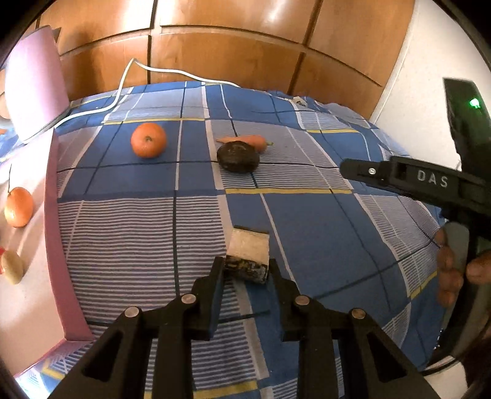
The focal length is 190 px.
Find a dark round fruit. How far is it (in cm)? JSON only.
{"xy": [237, 157], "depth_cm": 18.1}
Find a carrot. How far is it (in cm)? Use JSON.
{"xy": [258, 141], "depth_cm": 21.7}
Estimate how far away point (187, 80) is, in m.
0.37
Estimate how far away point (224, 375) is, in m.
0.08
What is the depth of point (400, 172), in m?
0.09
